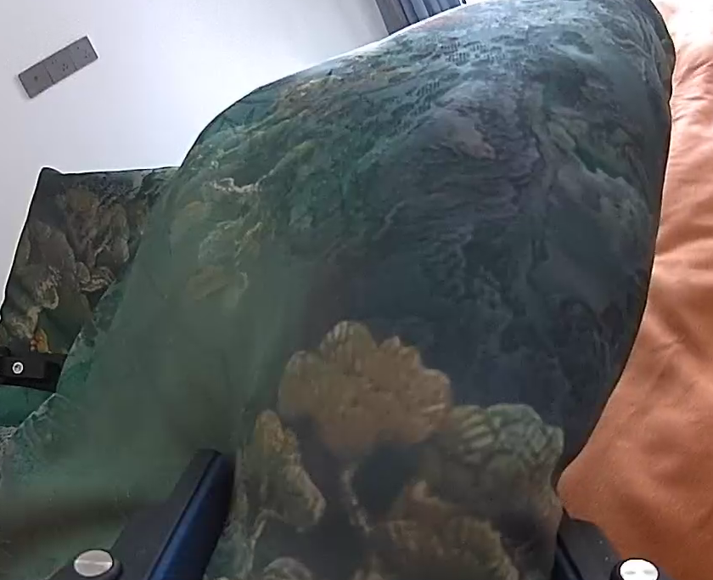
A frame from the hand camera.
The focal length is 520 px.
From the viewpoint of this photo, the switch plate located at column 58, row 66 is 128.6 centimetres away.
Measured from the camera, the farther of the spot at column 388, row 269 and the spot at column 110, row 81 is the spot at column 110, row 81.
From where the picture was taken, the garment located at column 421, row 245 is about 9.1 centimetres away.
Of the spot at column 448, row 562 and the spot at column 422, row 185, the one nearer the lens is the spot at column 448, row 562.
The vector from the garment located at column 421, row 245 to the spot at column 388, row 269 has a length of 0.7 centimetres.
